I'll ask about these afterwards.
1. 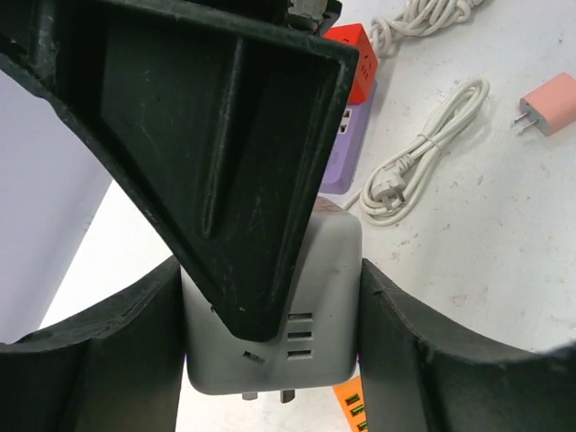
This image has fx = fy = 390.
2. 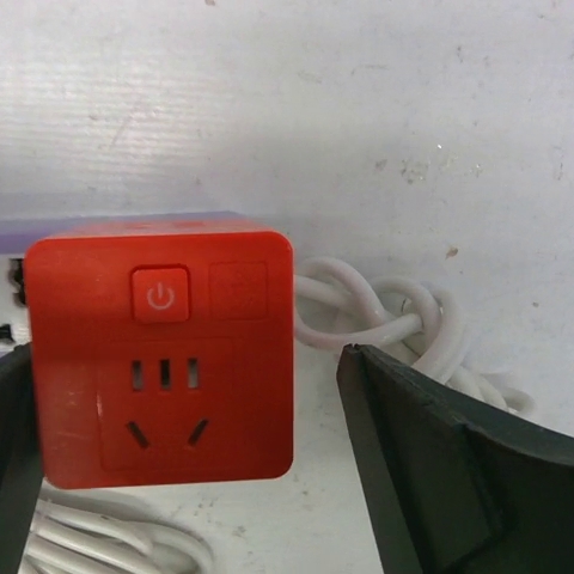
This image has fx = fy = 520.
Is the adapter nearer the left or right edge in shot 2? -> left
